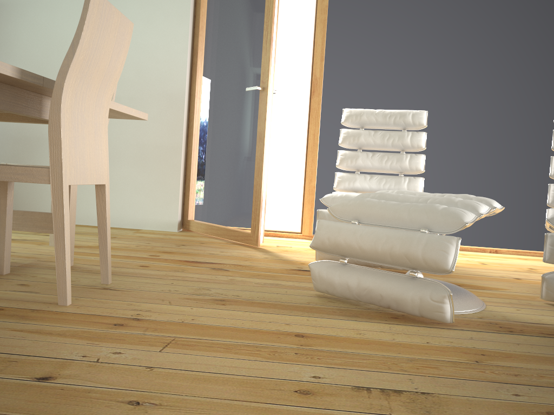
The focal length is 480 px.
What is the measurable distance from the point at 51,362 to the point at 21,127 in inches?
121

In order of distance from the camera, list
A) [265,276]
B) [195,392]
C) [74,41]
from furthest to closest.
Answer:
[265,276] > [74,41] > [195,392]

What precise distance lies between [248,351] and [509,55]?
3230 millimetres

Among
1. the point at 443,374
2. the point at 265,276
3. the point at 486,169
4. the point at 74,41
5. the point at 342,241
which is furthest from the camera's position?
the point at 486,169

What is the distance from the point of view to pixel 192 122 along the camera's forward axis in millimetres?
3643

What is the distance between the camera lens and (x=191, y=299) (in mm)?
1717

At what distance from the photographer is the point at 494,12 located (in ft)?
11.6

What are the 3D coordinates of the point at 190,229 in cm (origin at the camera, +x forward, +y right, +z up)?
(363, -66, -28)

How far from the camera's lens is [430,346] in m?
1.38

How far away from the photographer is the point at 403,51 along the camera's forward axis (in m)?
3.59

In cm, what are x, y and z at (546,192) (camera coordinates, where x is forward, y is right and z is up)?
(354, 198, 0)

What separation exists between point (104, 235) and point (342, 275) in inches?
36.4

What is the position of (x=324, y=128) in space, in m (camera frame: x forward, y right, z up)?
(3.65, 0.36, 0.49)

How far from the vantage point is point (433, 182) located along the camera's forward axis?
360 centimetres

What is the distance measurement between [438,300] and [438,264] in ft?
0.38

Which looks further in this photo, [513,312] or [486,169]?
[486,169]

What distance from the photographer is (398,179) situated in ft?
9.96

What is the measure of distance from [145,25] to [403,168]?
2.16 metres

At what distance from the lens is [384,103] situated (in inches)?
142

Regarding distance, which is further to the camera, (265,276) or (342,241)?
(265,276)

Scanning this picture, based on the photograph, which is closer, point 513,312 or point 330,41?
point 513,312

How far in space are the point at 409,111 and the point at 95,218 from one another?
2421mm

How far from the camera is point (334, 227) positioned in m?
1.82
